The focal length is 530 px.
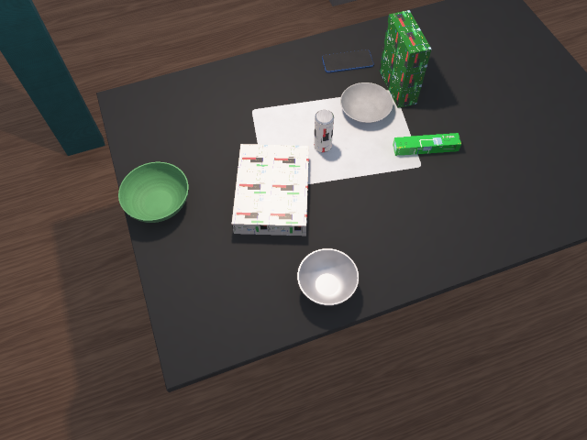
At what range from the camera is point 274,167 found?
146.1cm

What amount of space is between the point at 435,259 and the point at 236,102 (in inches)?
30.53

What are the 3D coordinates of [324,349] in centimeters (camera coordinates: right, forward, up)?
(12.8, 220.5, -54.1)

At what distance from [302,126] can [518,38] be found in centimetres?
81.6

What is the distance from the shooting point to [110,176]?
2654 millimetres

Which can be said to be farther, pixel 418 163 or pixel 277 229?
pixel 418 163

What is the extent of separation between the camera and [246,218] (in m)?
1.381

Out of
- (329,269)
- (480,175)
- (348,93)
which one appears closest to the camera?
(329,269)

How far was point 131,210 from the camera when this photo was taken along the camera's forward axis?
4.707 feet

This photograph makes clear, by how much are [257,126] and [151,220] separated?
449 millimetres

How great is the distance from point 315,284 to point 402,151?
1.576ft

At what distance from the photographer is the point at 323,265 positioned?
1.358 meters

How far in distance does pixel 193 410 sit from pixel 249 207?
3.563ft

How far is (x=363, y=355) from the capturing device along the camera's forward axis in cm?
219.2

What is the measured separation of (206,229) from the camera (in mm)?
1431

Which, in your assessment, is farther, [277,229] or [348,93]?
[348,93]

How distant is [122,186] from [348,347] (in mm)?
1213

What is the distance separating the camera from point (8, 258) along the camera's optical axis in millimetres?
2434

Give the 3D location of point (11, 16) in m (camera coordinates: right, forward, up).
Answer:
(-1.072, 2.007, 0.772)

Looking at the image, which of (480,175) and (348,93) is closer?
(480,175)

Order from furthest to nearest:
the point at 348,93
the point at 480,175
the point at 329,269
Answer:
the point at 348,93 > the point at 480,175 > the point at 329,269

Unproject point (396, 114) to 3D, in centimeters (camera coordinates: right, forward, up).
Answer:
(31.6, 162.1, 32.5)

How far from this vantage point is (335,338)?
2.228 m
